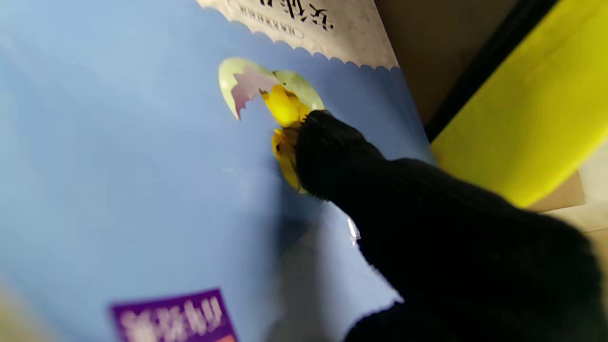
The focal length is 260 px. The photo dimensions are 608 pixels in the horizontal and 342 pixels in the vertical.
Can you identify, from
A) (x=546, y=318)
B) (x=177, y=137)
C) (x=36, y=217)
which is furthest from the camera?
(x=177, y=137)

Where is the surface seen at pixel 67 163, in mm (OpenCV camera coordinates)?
(-64, -2, 73)

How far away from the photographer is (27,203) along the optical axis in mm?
66

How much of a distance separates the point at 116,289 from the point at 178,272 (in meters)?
0.016

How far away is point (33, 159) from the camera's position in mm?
69

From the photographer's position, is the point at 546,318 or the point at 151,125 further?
the point at 151,125

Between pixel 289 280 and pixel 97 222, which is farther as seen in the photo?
pixel 289 280

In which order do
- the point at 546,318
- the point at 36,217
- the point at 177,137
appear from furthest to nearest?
the point at 177,137, the point at 36,217, the point at 546,318

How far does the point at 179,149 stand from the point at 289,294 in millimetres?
68

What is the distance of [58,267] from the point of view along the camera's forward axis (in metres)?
0.065

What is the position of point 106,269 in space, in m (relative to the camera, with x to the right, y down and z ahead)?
(-0.051, 0.027, 0.070)

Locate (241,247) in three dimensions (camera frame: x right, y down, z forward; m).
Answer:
(-0.019, 0.028, 0.095)

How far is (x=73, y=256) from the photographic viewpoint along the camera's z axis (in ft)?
0.222

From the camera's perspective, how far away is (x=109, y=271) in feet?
0.231

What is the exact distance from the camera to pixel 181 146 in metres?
0.094

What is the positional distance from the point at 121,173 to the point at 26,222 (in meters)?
0.024

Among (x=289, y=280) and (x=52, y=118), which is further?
(x=289, y=280)

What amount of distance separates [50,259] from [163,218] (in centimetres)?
2.8

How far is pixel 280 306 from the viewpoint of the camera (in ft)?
0.317

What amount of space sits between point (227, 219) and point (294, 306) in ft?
0.140

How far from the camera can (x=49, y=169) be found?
70 mm

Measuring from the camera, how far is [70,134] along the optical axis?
0.075 m
